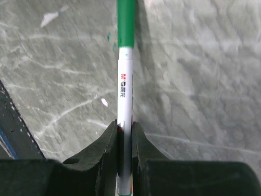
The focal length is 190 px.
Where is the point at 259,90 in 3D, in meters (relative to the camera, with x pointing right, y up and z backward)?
(0.081, 0.005, -0.116)

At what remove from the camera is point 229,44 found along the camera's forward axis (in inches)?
4.51

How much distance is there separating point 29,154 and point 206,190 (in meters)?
0.285

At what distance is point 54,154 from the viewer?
239mm

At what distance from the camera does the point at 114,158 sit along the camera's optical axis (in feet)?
0.343

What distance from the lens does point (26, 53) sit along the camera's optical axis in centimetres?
19.4

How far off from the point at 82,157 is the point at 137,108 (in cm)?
8.6

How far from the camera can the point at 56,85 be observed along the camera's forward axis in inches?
7.57

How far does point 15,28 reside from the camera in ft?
0.614

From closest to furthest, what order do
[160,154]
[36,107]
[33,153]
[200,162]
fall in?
[200,162]
[160,154]
[36,107]
[33,153]

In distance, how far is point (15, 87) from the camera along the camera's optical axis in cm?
22.3

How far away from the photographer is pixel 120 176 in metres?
0.128

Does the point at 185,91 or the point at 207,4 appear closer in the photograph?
the point at 207,4

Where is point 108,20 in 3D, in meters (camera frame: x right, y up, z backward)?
(-0.017, 0.058, -0.143)

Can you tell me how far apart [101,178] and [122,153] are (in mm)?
59

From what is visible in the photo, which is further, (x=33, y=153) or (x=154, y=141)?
(x=33, y=153)

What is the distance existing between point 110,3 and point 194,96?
0.091m
